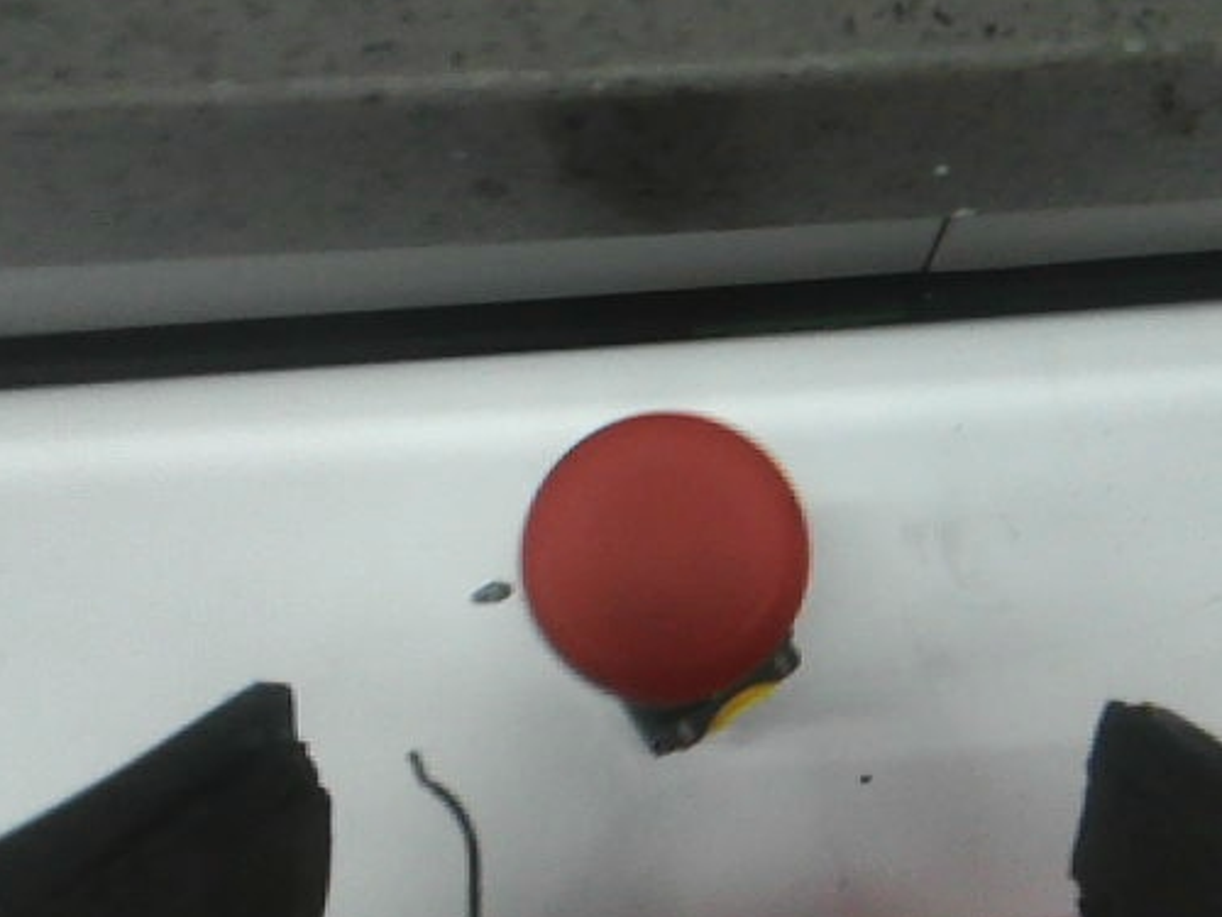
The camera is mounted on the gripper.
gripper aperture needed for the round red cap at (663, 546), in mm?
38 millimetres

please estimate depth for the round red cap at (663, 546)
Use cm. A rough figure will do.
16 centimetres

